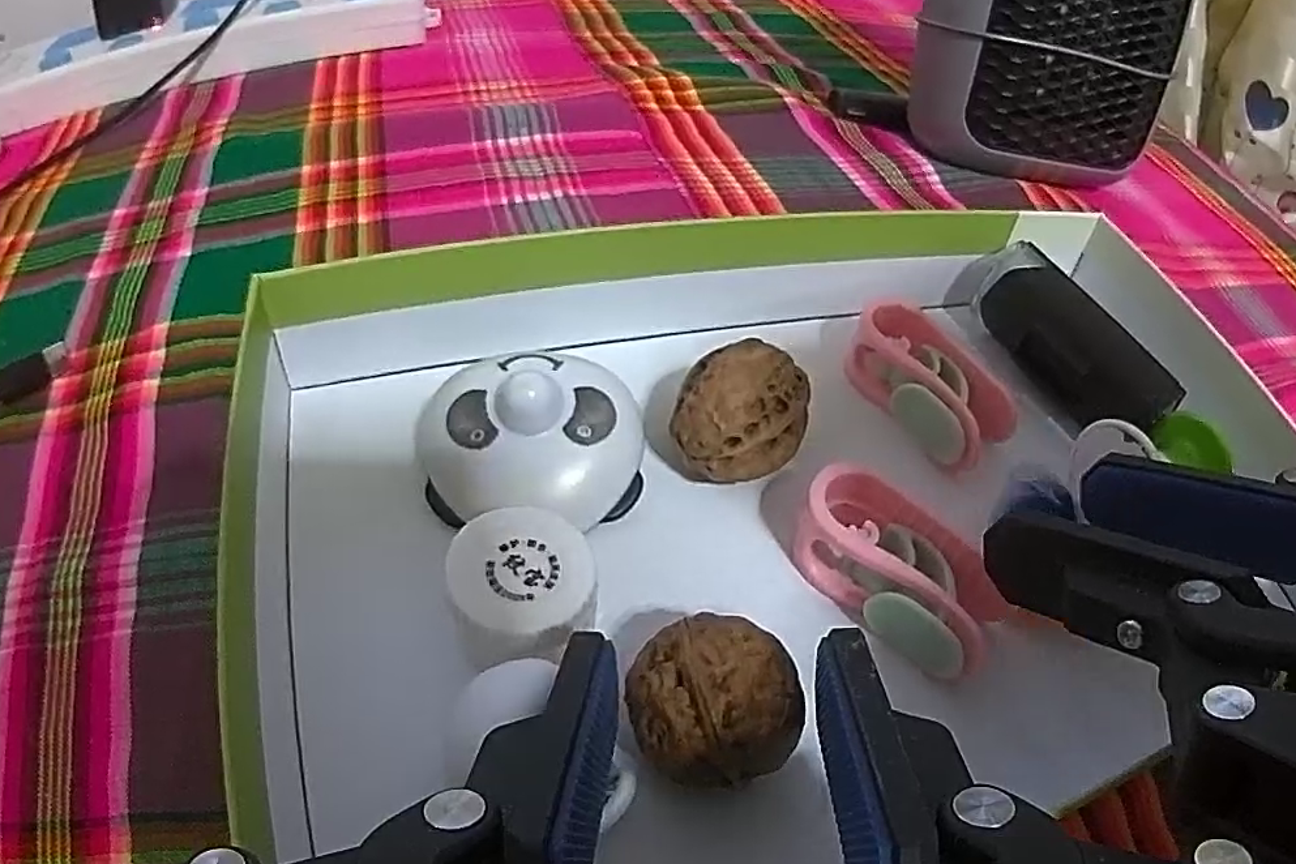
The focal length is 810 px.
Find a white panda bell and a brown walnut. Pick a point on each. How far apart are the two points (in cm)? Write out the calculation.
White panda bell: at (526, 437), depth ≈ 15.3 cm
Brown walnut: at (710, 698), depth ≈ 11.8 cm
Difference across the image ≈ 5.4 cm
Depth difference = 15.3 − 11.8 = 3.5 cm
Distance = √(difference across the image² + depth difference²) = √(5.4² + 3.5²) = 6.4 cm
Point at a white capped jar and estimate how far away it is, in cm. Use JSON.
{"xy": [520, 574], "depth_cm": 13.2}
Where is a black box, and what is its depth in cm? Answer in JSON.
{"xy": [1081, 345], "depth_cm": 19.4}
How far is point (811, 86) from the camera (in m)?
0.344
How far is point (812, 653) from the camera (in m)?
0.152
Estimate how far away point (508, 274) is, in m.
0.174
